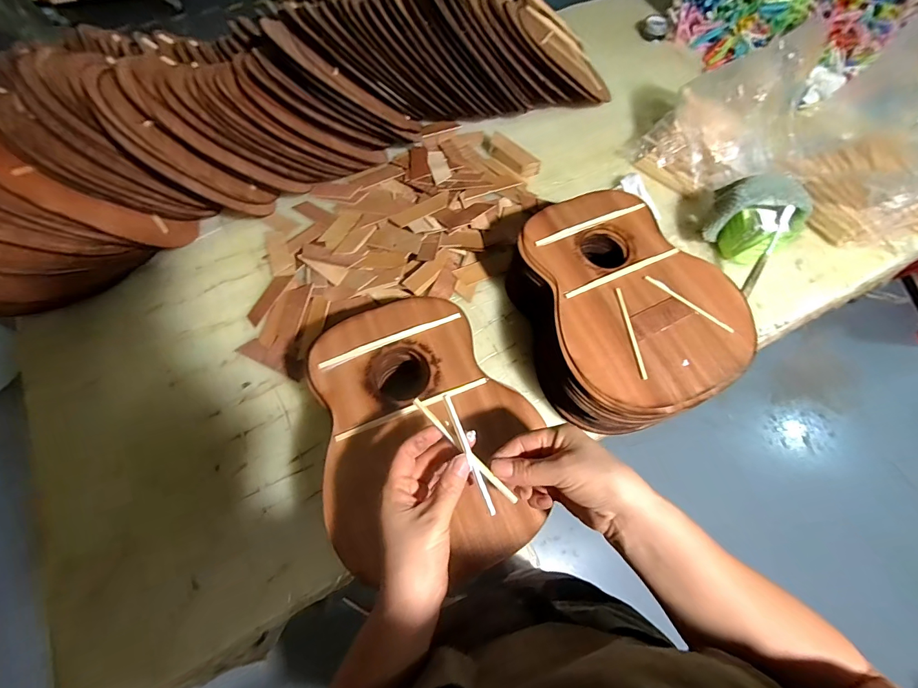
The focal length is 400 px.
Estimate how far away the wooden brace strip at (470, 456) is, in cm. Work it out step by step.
Opposite edges: (413, 401), (515, 503)
Physical span ≈ 12.4 cm
Span in pixels = √((515 - 413)² + (503 - 401)²) = 144 px
Depth = focal length × physical span / span in pixels = 400 × 12.4 / 144 = 34.4 cm
